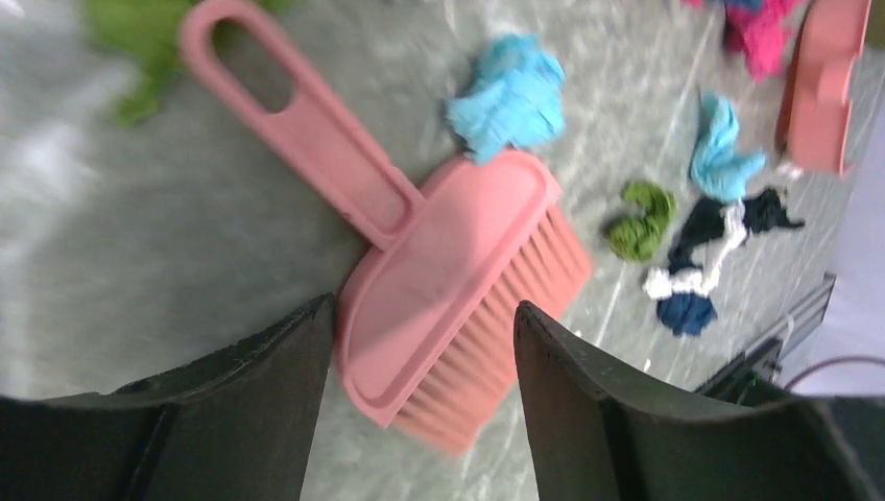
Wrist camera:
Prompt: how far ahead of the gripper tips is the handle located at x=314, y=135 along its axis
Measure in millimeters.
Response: ~21 millimeters

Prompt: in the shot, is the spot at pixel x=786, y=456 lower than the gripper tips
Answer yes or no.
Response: yes

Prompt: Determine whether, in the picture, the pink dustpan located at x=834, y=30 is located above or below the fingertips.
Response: above

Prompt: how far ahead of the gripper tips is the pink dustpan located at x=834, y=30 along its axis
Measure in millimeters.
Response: ~222 millimeters

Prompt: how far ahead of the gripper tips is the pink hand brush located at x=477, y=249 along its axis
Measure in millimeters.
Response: ~31 millimeters

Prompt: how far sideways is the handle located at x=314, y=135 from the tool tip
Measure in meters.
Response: left by 0.029 meters

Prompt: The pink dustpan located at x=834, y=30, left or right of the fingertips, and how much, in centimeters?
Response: right by 26.4 centimeters

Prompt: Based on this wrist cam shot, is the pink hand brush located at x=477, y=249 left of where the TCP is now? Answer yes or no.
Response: no

